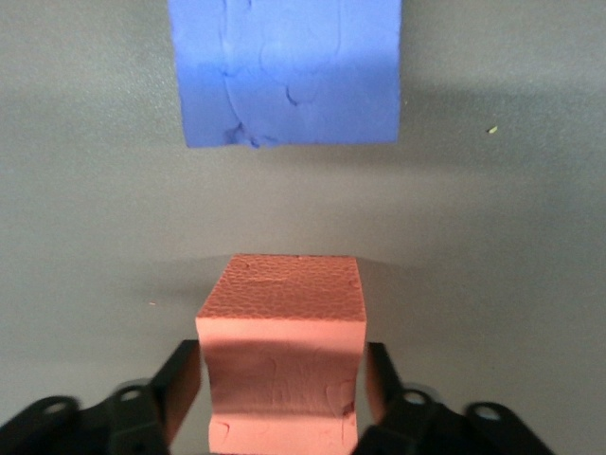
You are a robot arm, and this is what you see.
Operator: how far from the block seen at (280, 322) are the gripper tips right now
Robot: 5.2 centimeters.
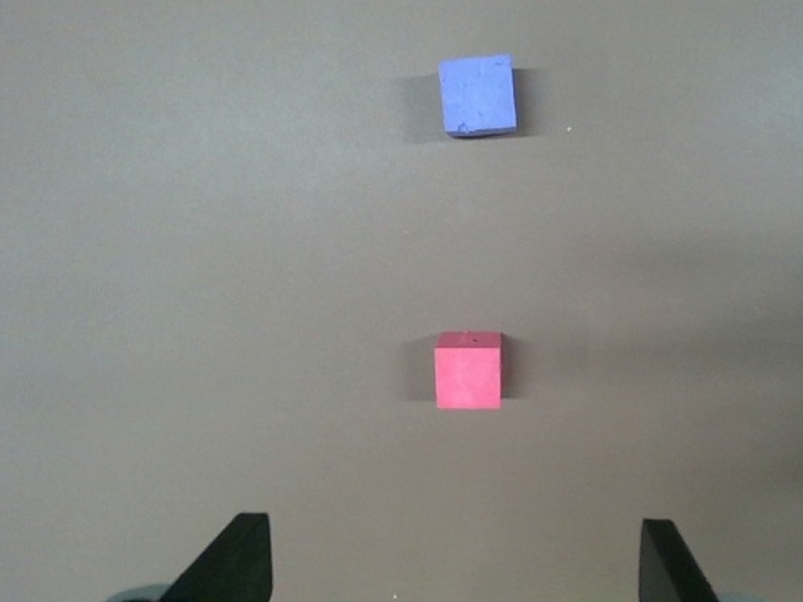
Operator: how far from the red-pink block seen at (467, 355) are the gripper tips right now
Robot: 40.9 centimeters.
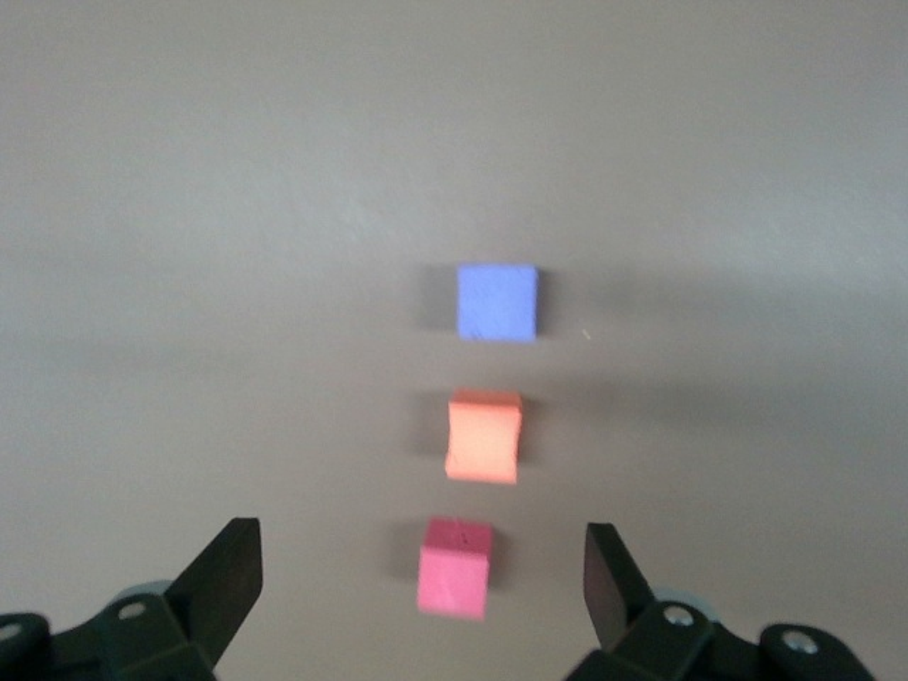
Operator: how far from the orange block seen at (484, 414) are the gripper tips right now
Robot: 29.0 centimeters.
